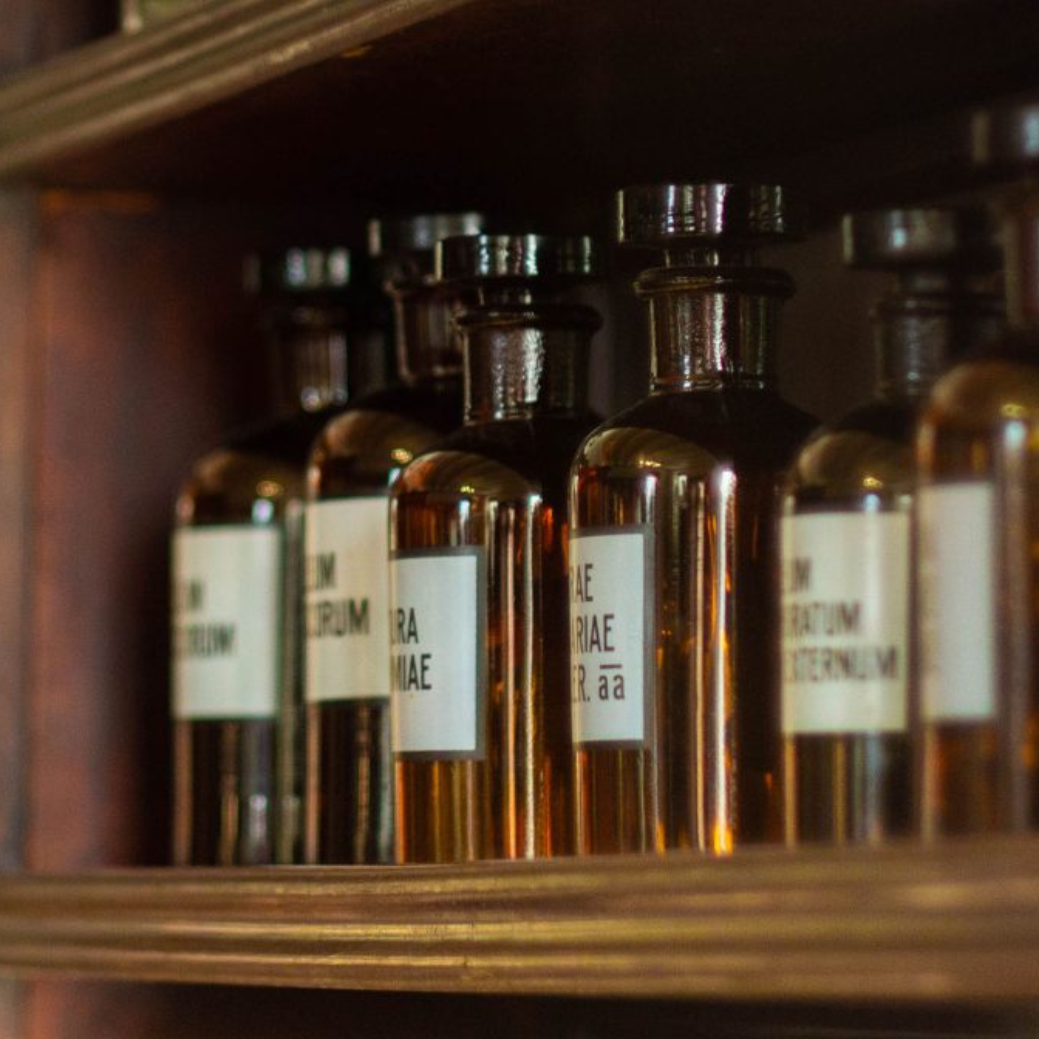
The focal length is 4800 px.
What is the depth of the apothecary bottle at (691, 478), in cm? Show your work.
Edges: (712, 183), (657, 852)
Real size ≈ 19.1 cm
Size in pixels = √((712 - 657)² + (852 - 183)²) = 671 px
Distance from the camera = focal length · real size / size in pixels = 4800 · 19.1 / 671 = 136.6 cm
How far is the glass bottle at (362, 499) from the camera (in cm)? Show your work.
Edges: (420, 216), (317, 863)
Real size ≈ 20.4 cm
Size in pixels = √((420 - 317)² + (863 - 216)²) = 655 px
Distance from the camera = focal length · real size / size in pixels = 4800 · 20.4 / 655 = 149.5 cm
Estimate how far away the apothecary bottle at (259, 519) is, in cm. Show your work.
Edges: (290, 248), (216, 865)
Real size ≈ 20.2 cm
Size in pixels = √((290 - 216)² + (865 - 248)²) = 621 px
Distance from the camera = focal length · real size / size in pixels = 4800 · 20.2 / 621 = 156.1 cm
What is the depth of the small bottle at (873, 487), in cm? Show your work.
Edges: (917, 207), (817, 843)
Real size ≈ 17.4 cm
Size in pixels = √((917 - 817)² + (843 - 207)²) = 644 px
Distance from the camera = focal length · real size / size in pixels = 4800 · 17.4 / 644 = 129.7 cm
